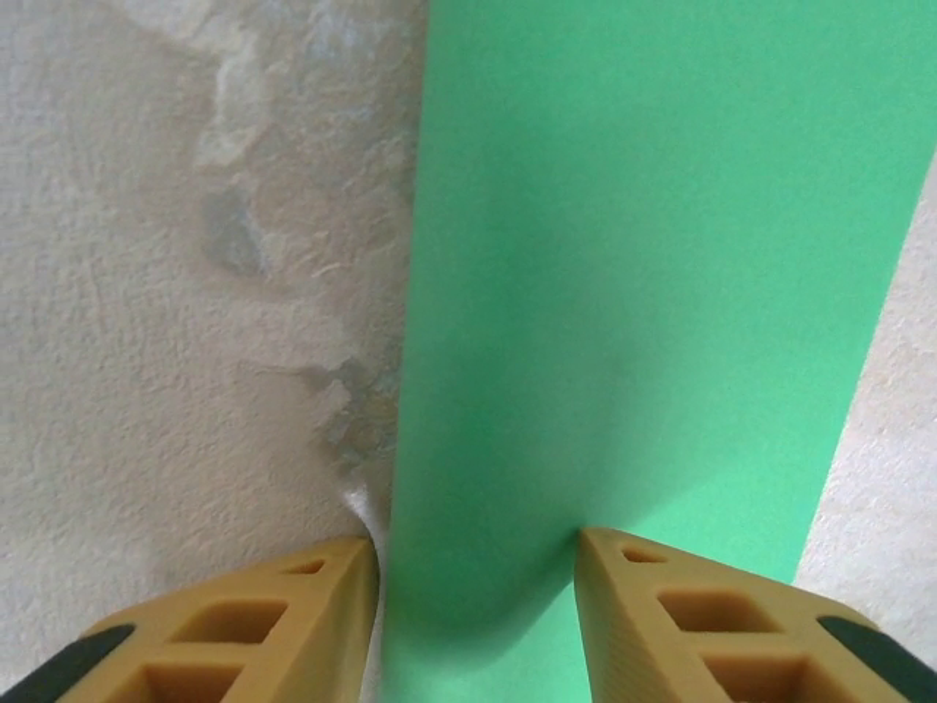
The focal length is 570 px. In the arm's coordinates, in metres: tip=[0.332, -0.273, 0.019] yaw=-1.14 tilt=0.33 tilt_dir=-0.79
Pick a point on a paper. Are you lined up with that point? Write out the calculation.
Paper: pixel (644, 264)
Going straight down, the gripper lands at: (467, 556)
Gap right in the picture ≈ 0.027 m
Gap up in the picture ≈ 0.047 m
Picture right, in the arm's axes = (cos(yaw), sin(yaw)) = (cos(-1.14), sin(-1.14)) = (0.418, -0.909)
Picture up, in the arm's axes = (-sin(yaw), cos(yaw)) = (0.909, 0.418)
Move = gap right × picture right + gap up × picture up = 0.027 × (0.418, -0.909) + 0.047 × (0.909, 0.418) = (0.054, -0.005) m
Goal = tip + move = (0.332, -0.273) + (0.054, -0.005) = (0.386, -0.278) m
Length of the move = √(0.054² + (-0.005)²) = 0.054 m
Lined up (within 0.02 m)? 0.054 ≥ 0.02, so no
